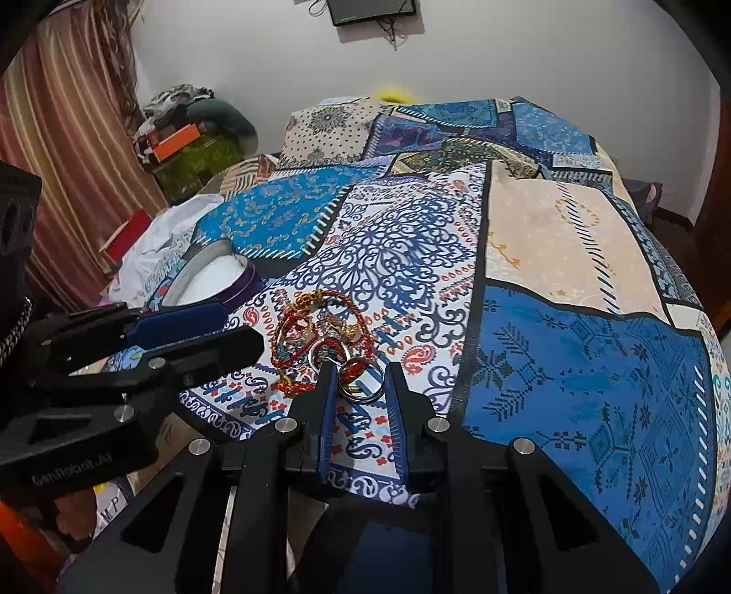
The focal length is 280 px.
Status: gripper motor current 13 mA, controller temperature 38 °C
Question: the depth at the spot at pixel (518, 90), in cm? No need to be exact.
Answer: Close to 89 cm.

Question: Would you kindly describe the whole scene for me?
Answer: A black gripper is holding a tangle of red and gold jewellery with metal rings above a surface covered by a patterned patchwork cloth. A round open container with something white inside sits to the left. Behind it are a striped curtain, a pile of assorted items and a plain pale wall.

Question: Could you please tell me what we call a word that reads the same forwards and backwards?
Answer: A palindrome

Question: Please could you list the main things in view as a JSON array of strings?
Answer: ["black gripper", "red and gold jewellery", "metal rings", "patchwork cloth", "round open container", "striped curtain", "pile of assorted items", "pale wall"]

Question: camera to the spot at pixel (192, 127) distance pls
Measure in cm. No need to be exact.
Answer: Roughly 113 cm.

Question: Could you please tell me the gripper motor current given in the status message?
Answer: The gripper motor current is 13 mA.

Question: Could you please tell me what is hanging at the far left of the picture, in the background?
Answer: A striped curtain

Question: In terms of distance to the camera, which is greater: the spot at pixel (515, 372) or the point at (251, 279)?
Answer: The point at (251, 279) is more distant.

